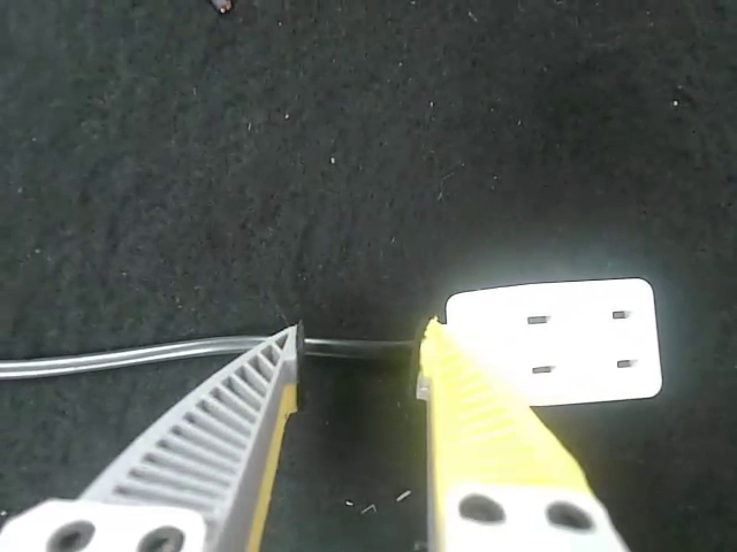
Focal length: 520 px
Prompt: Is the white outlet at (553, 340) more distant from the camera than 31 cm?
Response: no

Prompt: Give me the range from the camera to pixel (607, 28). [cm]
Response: The camera is 16.1 cm from pixel (607, 28).

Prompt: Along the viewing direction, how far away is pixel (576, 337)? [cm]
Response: Its depth is about 12.7 cm.

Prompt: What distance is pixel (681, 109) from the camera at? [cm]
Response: Pixel (681, 109) sits about 16.0 cm away.

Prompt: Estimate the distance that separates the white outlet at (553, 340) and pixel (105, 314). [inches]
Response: Close to 4.5 in.

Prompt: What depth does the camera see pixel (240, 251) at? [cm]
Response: Pixel (240, 251) sits about 14.3 cm away.

